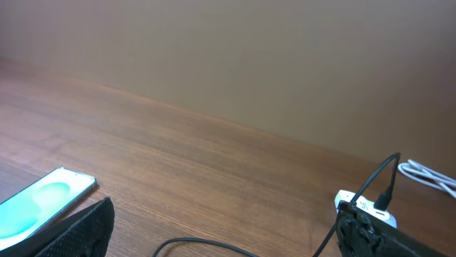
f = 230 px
Q: The phone at (33, 207), left of the hand or right of it?
A: Left.
Q: How far ahead, along the approach direction, is the phone at (33, 207) from the gripper fingers (m)? Roughly is fine.
A: Approx. 0.14 m.
